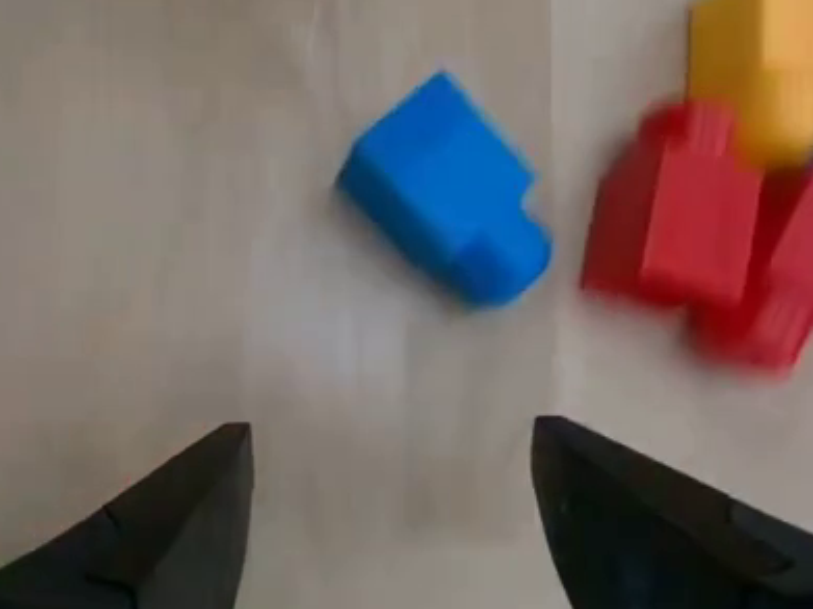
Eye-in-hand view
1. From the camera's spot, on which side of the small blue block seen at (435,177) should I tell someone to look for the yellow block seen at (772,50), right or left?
right
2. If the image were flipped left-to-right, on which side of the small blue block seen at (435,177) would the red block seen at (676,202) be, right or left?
left
